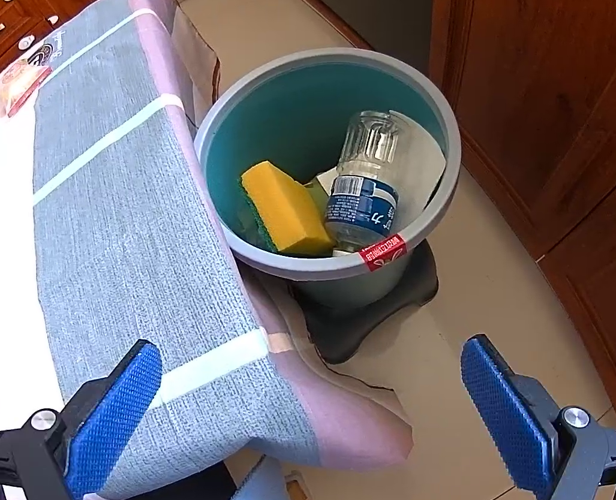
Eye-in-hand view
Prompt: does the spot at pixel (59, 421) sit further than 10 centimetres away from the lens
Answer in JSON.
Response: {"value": false}

